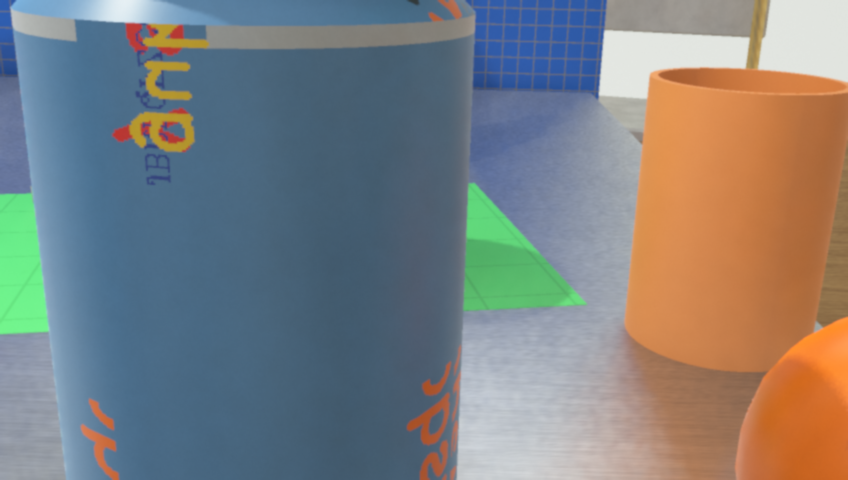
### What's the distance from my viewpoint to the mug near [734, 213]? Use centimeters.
30

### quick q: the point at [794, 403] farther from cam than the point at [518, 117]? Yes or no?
no

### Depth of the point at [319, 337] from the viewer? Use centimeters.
14

